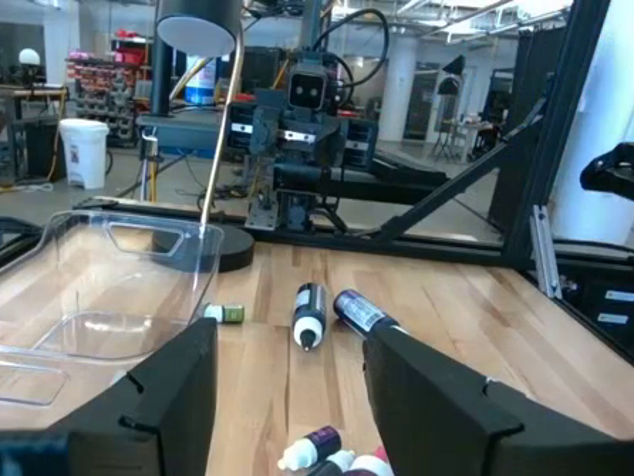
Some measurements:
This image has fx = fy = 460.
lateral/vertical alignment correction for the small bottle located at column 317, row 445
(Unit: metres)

0.032 meters to the right; 0.169 meters down

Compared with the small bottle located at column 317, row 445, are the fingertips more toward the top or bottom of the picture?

top

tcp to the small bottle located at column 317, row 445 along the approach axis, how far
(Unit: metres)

0.153 meters

